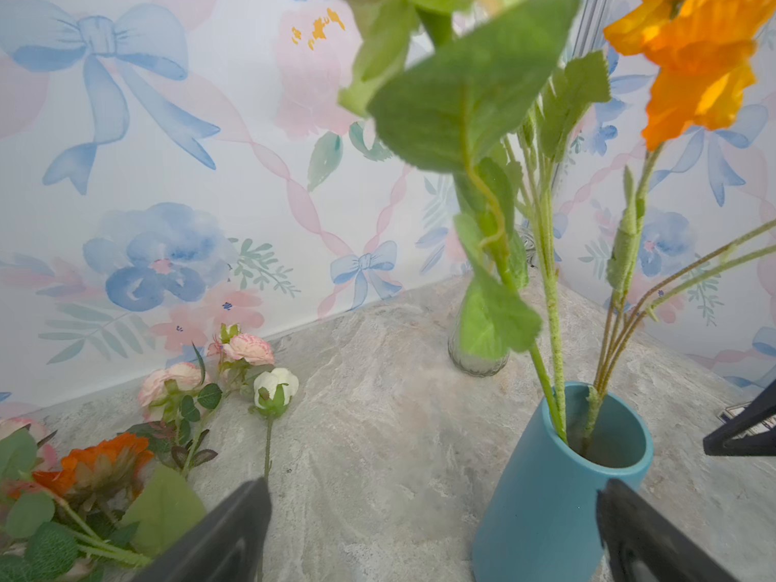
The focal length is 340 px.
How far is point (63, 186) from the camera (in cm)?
36.3
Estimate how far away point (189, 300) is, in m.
0.492
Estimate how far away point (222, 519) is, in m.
0.076
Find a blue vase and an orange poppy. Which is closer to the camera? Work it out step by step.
Blue vase: pixel (538, 552), depth ≈ 24.7 cm
Orange poppy: pixel (101, 468), depth ≈ 32.0 cm
Comparison: 24.7 < 32.0
Closer to the camera: blue vase
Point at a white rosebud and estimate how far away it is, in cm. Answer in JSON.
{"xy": [278, 377], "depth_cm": 45.1}
